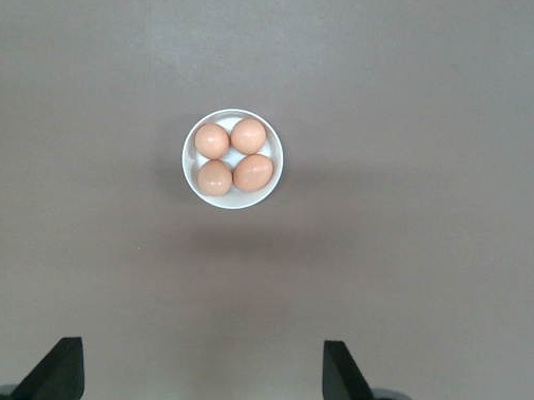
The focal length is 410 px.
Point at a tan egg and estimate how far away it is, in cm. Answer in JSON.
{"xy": [253, 172], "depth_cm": 49.0}
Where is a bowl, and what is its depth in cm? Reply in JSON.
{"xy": [236, 198], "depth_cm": 50.6}
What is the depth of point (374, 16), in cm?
48.0
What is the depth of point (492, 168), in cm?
52.3
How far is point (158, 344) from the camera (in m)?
0.604
